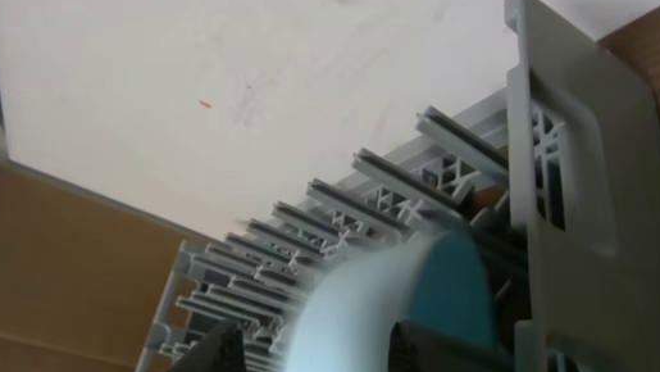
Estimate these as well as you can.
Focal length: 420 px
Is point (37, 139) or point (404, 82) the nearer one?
Point (404, 82).
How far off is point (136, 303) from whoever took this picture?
23.4 inches.
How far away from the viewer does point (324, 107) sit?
13.7 inches.
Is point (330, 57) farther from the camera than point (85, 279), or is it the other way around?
Point (85, 279).
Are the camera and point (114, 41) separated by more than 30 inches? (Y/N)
N.
